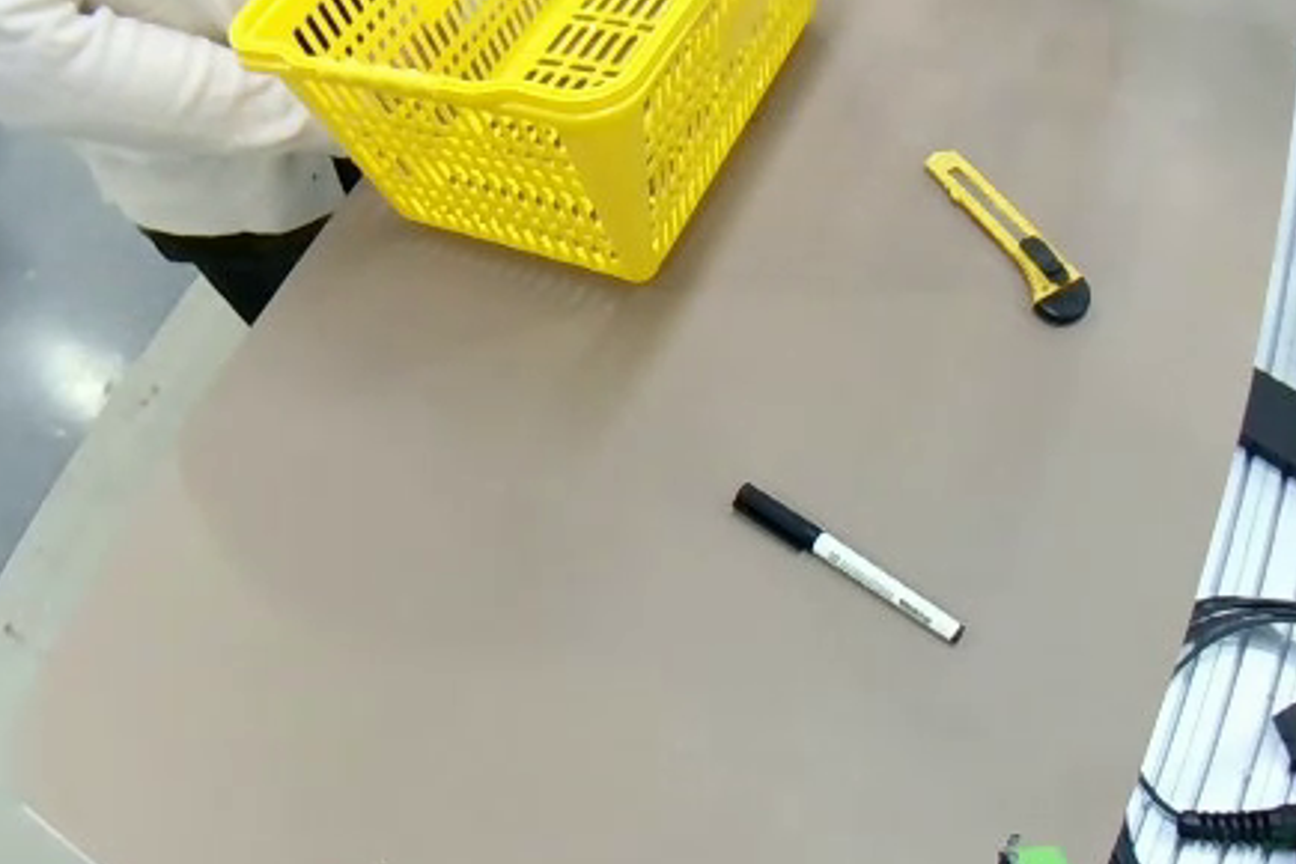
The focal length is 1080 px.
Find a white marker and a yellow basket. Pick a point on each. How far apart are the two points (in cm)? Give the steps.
White marker: at (758, 504), depth ≈ 55.7 cm
Yellow basket: at (546, 28), depth ≈ 73.1 cm
Offset across the image ≈ 38.8 cm
Depth offset = 73.1 - 55.7 = 17.4 cm
Straight-line distance = √(offset across the image² + depth offset²) = √(38.8² + 17.4²) = 42.5 cm
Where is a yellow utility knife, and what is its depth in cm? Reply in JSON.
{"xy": [1062, 296], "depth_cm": 57.8}
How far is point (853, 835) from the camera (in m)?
0.494
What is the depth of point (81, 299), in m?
1.981
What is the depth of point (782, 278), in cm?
62.3
